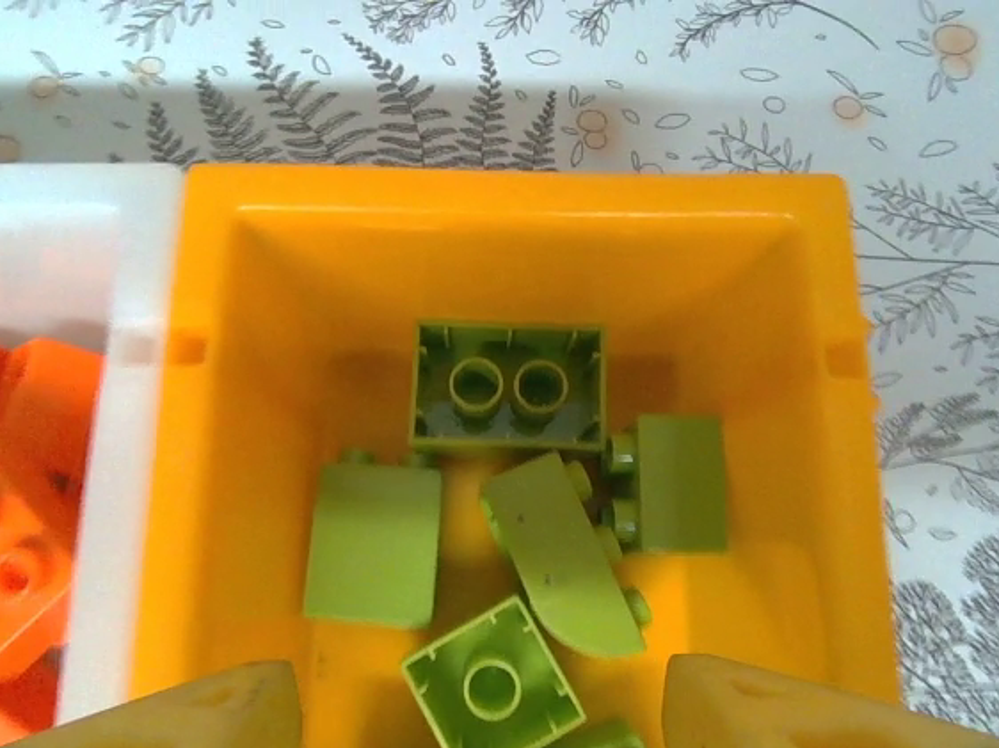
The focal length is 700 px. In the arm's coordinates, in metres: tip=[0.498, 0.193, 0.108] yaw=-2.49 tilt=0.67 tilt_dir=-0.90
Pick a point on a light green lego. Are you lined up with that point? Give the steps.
Light green lego: at (566, 558)
Spot straight below the gripper: (485, 648)
Offset right in the image: about 0.017 m
Offset up in the image: about 0.019 m
Image right, in the arm's axes = (cos(yaw), sin(yaw)) = (cos(-2.49), sin(-2.49)) = (-0.795, -0.606)
Image up, in the arm's axes = (-sin(yaw), cos(yaw)) = (0.606, -0.795)
Move = offset right * image right + offset up * image up = 0.017 * (-0.795, -0.606) + 0.019 * (0.606, -0.795) = (-0.002, -0.025) m
New position = tip + move = (0.498, 0.193) + (-0.002, -0.025) = (0.496, 0.168) m
Distance to move = sqrt((-0.002)^2 + (-0.025)^2) = 0.025 m
Lined up (within 0.02 m)? 0.025 >= 0.02, so no
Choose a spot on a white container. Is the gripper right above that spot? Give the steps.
White container: at (16, 253)
Spot straight below the gripper: (485, 648)
Offset right in the image: about -0.092 m
Offset up in the image: about 0.080 m
Image right, in the arm's axes = (cos(yaw), sin(yaw)) = (cos(-2.49), sin(-2.49)) = (-0.795, -0.606)
Image up, in the arm's axes = (-sin(yaw), cos(yaw)) = (0.606, -0.795)
Move = offset right * image right + offset up * image up = -0.092 * (-0.795, -0.606) + 0.080 * (0.606, -0.795) = (0.122, -0.008) m
New position = tip + move = (0.498, 0.193) + (0.122, -0.008) = (0.620, 0.185) m
Distance to move = sqrt(0.122^2 + (-0.008)^2) = 0.122 m
Lined up (within 0.02 m)? 0.122 >= 0.02, so no
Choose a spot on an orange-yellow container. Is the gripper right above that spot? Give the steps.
Orange-yellow container: at (715, 279)
Spot straight below the gripper: (485, 648)
Offset right in the image: about 0.049 m
Offset up in the image: about 0.076 m
Image right, in the arm's axes = (cos(yaw), sin(yaw)) = (cos(-2.49), sin(-2.49)) = (-0.795, -0.606)
Image up, in the arm's axes = (-sin(yaw), cos(yaw)) = (0.606, -0.795)
Move = offset right * image right + offset up * image up = 0.049 * (-0.795, -0.606) + 0.076 * (0.606, -0.795) = (0.007, -0.090) m
New position = tip + move = (0.498, 0.193) + (0.007, -0.090) = (0.505, 0.103) m
Distance to move = sqrt(0.007^2 + (-0.090)^2) = 0.090 m
Lined up (within 0.02 m)? 0.090 >= 0.02, so no
